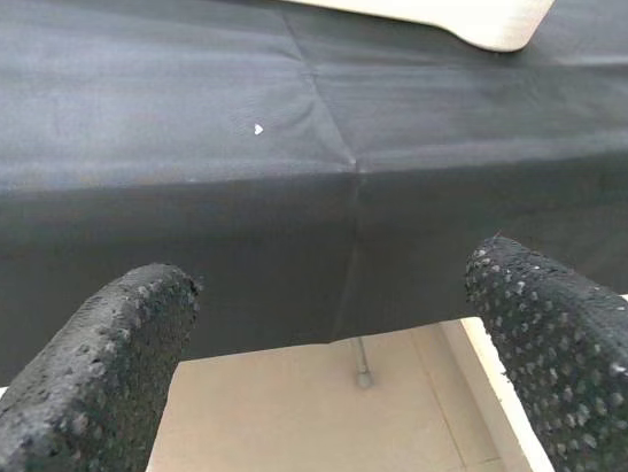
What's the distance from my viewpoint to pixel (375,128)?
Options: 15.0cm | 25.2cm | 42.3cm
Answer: 25.2cm
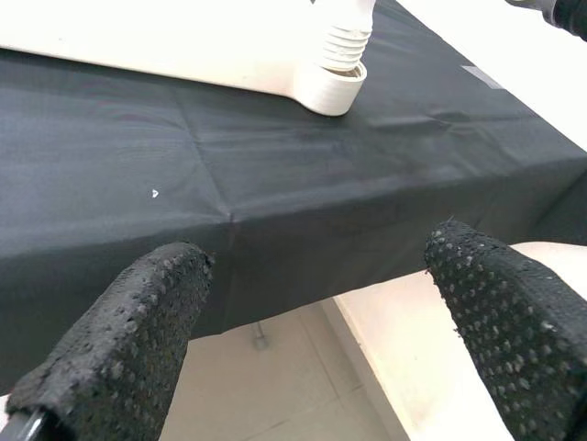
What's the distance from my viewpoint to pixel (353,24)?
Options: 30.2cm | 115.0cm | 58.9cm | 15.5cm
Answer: 30.2cm
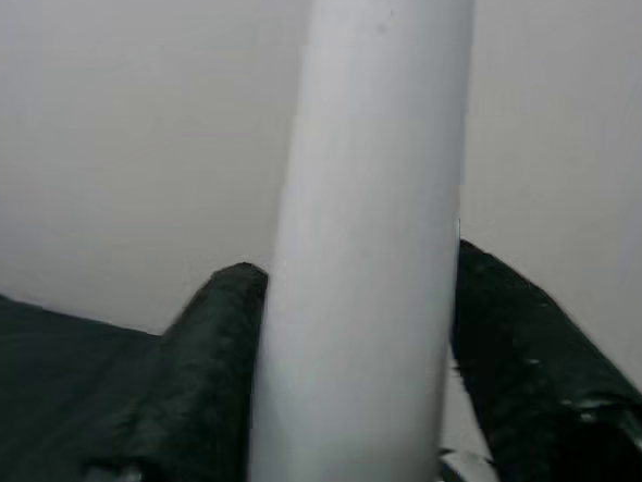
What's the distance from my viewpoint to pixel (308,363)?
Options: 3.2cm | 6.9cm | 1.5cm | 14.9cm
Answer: 6.9cm
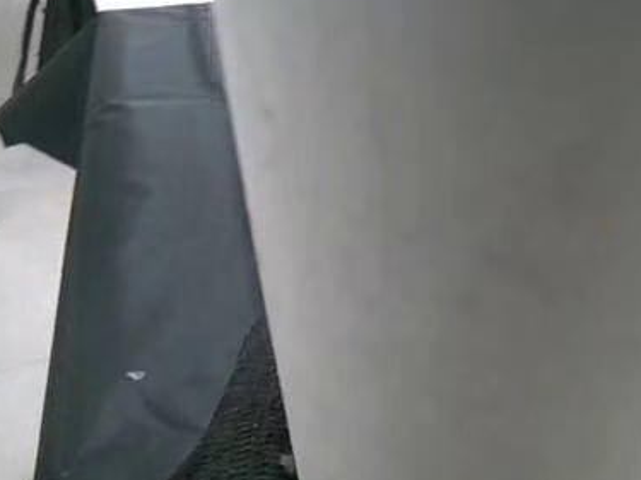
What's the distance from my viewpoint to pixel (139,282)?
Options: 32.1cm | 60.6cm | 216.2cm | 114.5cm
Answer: 32.1cm
